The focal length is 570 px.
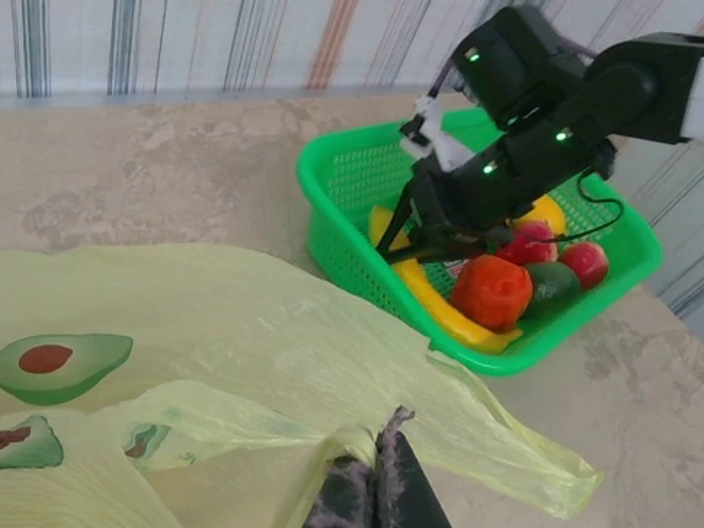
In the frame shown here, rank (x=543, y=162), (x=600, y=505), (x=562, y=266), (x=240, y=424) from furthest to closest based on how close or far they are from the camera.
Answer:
(x=562, y=266)
(x=600, y=505)
(x=543, y=162)
(x=240, y=424)

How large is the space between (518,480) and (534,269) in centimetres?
30.5

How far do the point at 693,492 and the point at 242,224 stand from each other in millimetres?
495

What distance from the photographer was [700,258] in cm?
72.9

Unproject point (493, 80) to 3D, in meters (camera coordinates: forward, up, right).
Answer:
(0.402, 0.131, 0.101)

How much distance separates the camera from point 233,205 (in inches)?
21.69

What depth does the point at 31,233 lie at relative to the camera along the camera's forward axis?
451 millimetres

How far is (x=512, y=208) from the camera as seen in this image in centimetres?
43.6

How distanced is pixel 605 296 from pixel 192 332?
0.376 m

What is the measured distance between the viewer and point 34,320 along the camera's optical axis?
0.311m

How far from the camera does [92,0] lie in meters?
0.538

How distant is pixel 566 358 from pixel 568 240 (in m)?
0.143

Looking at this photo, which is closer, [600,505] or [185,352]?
[185,352]

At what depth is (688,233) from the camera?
734mm

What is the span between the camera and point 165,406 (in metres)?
0.246

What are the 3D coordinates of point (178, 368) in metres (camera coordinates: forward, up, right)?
(0.294, -0.054, -0.090)

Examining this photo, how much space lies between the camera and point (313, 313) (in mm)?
330

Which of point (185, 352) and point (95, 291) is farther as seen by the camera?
point (95, 291)

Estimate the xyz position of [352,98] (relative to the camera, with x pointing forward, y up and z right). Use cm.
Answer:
(76.4, 22.4, 0.1)

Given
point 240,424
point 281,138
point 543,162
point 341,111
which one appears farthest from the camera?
point 341,111

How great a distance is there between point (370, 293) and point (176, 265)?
17.6cm

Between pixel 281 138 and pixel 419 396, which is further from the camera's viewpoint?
pixel 281 138

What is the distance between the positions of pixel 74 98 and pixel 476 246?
43.9 centimetres
